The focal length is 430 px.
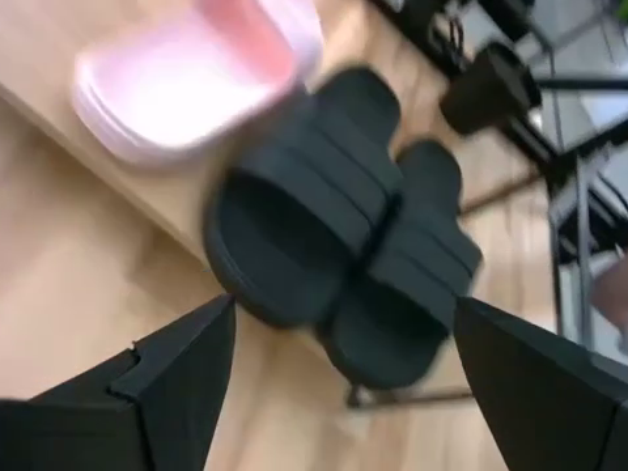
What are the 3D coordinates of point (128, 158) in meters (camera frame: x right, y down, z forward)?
(-0.109, -0.045, 0.248)

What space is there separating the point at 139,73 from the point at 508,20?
0.87 m

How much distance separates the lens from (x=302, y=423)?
304mm

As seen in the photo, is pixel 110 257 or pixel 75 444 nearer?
pixel 75 444

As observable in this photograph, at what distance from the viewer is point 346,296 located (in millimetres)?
274

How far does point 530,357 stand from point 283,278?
0.560ft

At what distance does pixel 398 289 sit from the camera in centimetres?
27.8

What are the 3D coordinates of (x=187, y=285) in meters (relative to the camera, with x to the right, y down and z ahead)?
(-0.087, 0.035, 0.291)

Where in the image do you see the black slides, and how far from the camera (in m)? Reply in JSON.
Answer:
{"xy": [338, 236], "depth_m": 0.257}

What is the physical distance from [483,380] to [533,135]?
2.495 feet

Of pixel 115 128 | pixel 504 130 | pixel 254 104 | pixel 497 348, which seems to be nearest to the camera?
pixel 497 348

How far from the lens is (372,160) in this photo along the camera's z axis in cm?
27.9

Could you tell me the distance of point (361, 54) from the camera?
1.805ft

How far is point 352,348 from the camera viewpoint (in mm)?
258

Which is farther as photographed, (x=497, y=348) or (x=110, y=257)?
(x=110, y=257)

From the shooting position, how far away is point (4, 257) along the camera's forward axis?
0.23 metres

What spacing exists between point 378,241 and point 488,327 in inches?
7.85

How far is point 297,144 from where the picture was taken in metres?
0.26
